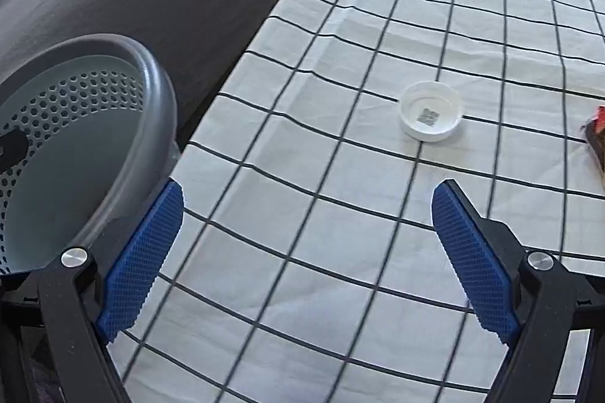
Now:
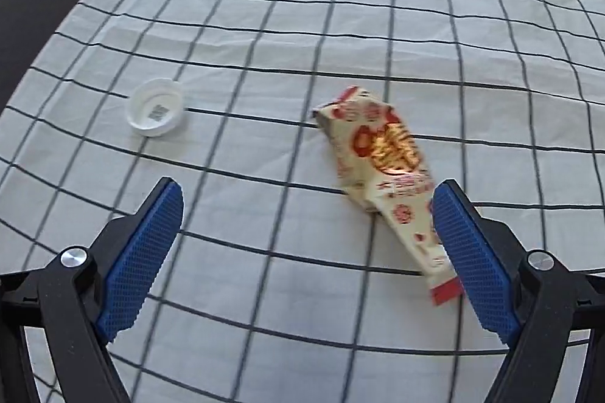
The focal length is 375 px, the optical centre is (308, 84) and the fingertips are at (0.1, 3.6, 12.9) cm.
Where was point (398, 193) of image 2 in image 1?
out of view
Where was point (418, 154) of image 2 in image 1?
out of view
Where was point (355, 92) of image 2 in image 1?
out of view
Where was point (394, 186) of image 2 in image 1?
out of view
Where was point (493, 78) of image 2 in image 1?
out of view
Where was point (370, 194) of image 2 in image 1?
out of view
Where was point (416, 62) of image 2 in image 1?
out of view
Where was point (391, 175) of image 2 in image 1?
out of view
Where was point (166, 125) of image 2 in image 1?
[449, 131]
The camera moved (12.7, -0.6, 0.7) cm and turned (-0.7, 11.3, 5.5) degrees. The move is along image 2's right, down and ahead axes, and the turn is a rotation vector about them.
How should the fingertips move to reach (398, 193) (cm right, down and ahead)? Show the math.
In image 1: out of view, so can't triangulate
Depth by eye ≈ 16.1 cm
Right of the camera ≈ 4.1 cm
Down from the camera ≈ 4.9 cm
Offset = (right, down, depth) − fingertips = (4.1, 4.9, 16.1) − (0.1, 3.6, 12.9) = (4.0, 1.3, 3.2) cm
If I closed now, would that point be between the fingertips? no
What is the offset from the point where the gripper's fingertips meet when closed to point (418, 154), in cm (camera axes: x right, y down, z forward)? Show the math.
In image 1: out of view, so can't triangulate
Depth by eye ≈ 17.5 cm
Right of the camera ≈ 5.4 cm
Down from the camera ≈ 3.4 cm
Offset = (right, down, depth) − fingertips = (5.4, 3.4, 17.5) − (0.1, 3.6, 12.9) = (5.3, -0.2, 4.6) cm
If I closed now, would that point be between the fingertips? no
